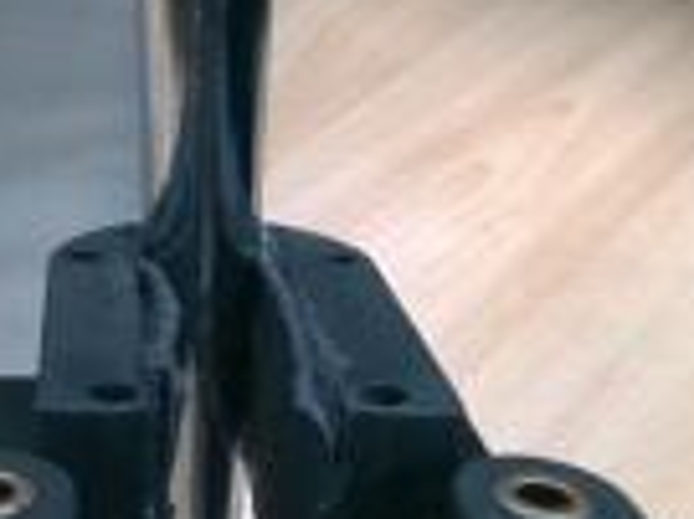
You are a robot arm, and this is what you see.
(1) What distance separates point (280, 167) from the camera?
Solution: 34.2 cm
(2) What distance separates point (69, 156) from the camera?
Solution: 33.5 cm
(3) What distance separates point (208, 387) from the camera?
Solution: 10.2 cm
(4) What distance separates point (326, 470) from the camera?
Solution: 8.0 cm
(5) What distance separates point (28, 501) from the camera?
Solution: 6.9 cm
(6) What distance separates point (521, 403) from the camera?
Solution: 27.6 cm
